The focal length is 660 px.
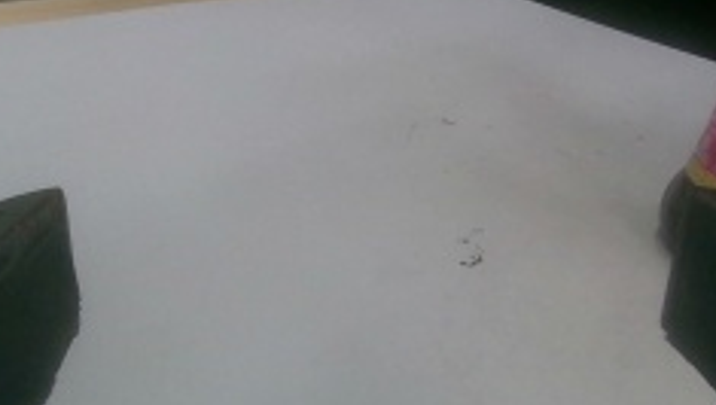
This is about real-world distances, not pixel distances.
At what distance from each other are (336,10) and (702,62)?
0.320m

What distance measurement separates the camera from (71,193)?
25.7cm

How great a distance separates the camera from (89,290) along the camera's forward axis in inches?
8.43

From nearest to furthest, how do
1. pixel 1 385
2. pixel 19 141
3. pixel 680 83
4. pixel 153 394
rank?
pixel 1 385 < pixel 153 394 < pixel 19 141 < pixel 680 83

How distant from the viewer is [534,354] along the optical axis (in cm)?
23.4

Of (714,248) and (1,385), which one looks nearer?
(1,385)

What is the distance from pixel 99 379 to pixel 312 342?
0.219ft

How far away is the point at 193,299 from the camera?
0.222 meters

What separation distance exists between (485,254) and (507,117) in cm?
15.0

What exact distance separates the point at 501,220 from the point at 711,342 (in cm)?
21.5

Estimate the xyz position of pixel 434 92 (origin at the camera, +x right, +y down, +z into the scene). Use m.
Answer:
(0.047, -0.069, 0.416)

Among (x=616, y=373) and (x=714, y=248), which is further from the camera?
(x=616, y=373)

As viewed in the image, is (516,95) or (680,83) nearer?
(516,95)

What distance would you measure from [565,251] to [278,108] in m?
0.164

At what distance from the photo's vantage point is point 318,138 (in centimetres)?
33.6

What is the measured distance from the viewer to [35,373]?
2.96 inches

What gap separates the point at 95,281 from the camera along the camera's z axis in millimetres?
218

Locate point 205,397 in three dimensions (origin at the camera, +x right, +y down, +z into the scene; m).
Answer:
(-0.044, 0.056, 0.190)

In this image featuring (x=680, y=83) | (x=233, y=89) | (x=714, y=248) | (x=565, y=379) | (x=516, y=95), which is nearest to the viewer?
(x=714, y=248)

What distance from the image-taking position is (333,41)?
1.520ft

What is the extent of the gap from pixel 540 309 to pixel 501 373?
0.042 m

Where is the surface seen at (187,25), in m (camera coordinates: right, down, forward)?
(-0.116, -0.120, 0.435)

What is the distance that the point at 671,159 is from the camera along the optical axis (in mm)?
396
